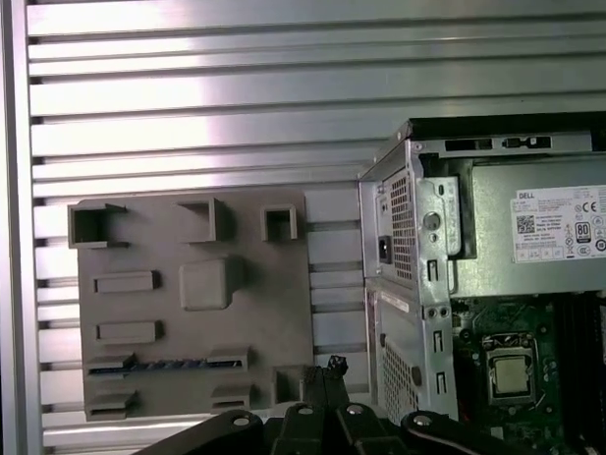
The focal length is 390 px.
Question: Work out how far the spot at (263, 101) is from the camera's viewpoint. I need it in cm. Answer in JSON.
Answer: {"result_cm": 37.9}

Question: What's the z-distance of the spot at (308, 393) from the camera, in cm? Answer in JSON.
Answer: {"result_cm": 14.3}

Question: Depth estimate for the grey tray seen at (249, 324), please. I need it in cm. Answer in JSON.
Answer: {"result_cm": 36.5}

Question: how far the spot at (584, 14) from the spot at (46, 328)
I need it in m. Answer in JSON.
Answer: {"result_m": 0.619}

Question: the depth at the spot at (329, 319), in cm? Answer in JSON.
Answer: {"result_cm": 37.4}

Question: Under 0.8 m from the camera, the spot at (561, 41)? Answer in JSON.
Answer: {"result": true}

